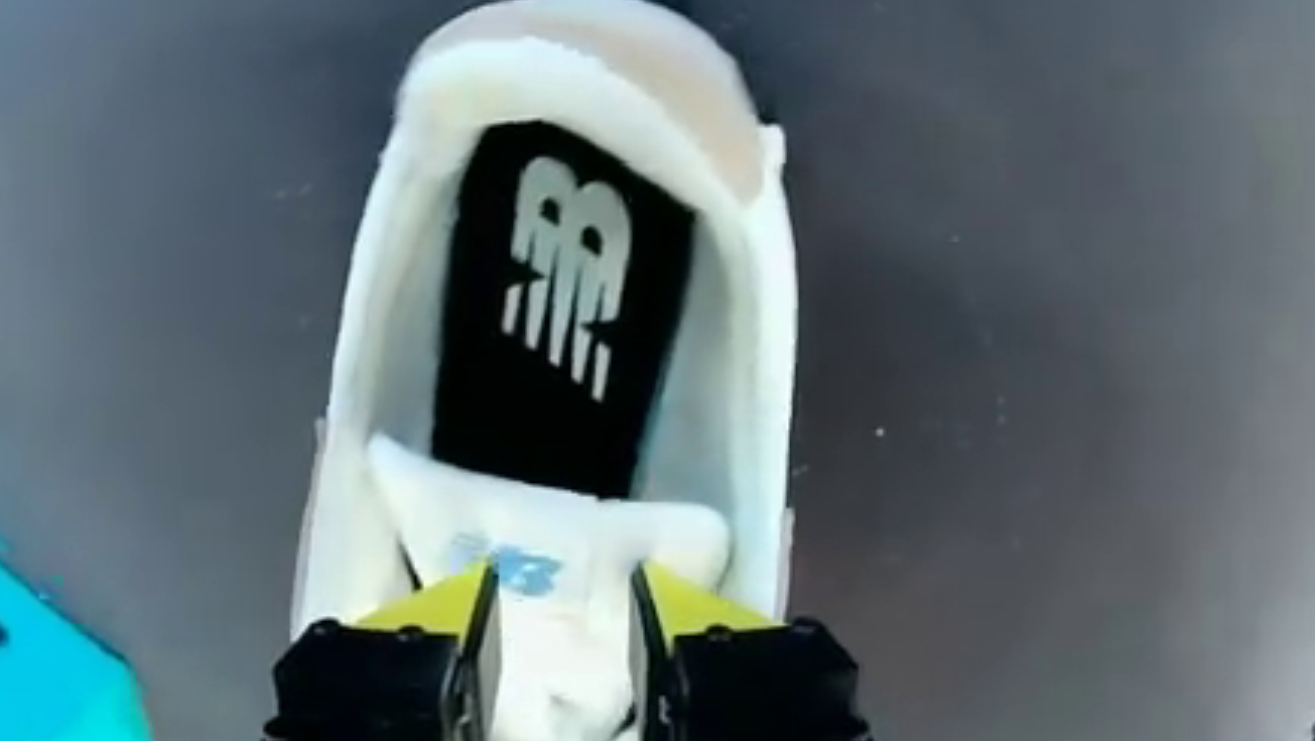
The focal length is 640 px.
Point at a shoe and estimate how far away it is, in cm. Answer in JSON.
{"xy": [560, 376], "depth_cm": 16.3}
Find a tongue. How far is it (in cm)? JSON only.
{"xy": [560, 548], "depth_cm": 11.0}
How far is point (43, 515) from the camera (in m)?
0.272
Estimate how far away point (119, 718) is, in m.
0.266
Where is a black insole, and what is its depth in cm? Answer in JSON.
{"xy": [566, 246], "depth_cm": 15.6}
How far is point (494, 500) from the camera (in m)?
0.111
